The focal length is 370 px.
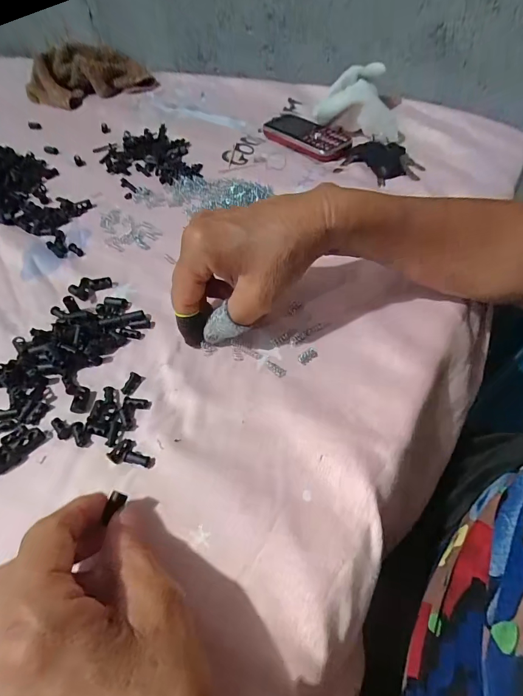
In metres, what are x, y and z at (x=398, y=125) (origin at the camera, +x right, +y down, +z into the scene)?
(0.172, -0.279, 0.461)

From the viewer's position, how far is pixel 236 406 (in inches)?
10.02

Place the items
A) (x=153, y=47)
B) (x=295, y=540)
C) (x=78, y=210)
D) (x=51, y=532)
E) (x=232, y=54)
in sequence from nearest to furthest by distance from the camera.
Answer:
1. (x=51, y=532)
2. (x=295, y=540)
3. (x=78, y=210)
4. (x=232, y=54)
5. (x=153, y=47)

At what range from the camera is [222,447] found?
23.6 cm

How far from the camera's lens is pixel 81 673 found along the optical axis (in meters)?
0.123

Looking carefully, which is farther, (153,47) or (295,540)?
(153,47)

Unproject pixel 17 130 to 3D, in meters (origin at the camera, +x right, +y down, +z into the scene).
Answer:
(-0.361, -0.323, 0.546)

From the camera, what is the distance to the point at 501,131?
1.480 feet

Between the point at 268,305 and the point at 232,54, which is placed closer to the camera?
the point at 268,305

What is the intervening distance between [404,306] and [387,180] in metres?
0.191

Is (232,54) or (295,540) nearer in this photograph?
(295,540)

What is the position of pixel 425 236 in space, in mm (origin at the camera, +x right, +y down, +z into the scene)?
(112, -76, 252)

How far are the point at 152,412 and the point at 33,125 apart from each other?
0.560 meters

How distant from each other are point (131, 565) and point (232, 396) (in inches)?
4.69

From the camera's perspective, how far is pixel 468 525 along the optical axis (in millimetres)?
248

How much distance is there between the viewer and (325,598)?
0.607ft

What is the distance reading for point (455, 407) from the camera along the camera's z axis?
28.8cm

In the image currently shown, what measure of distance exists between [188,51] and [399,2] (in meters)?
0.484

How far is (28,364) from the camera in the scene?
0.923ft

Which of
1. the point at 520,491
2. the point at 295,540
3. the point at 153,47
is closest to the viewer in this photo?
the point at 295,540

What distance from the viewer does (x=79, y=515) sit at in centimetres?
17.7

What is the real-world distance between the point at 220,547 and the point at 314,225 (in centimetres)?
19.5

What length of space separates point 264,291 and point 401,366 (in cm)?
11.2
